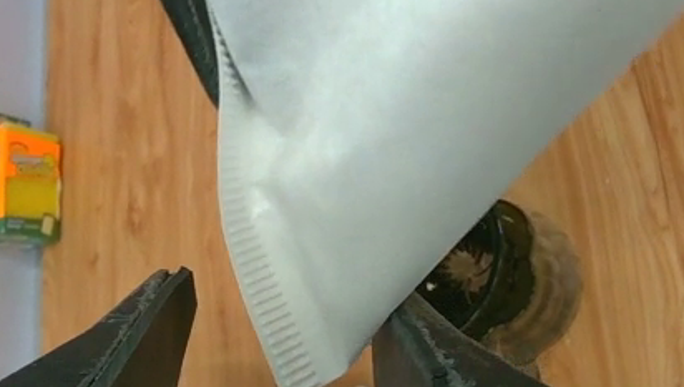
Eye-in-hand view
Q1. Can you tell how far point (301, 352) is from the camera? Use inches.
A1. 5.1

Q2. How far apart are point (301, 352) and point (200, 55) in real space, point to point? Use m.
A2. 0.057

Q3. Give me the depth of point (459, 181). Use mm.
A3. 114

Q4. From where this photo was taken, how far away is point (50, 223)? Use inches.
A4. 30.6

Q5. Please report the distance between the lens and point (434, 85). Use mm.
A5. 107

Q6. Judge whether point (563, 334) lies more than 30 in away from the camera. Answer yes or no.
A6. no

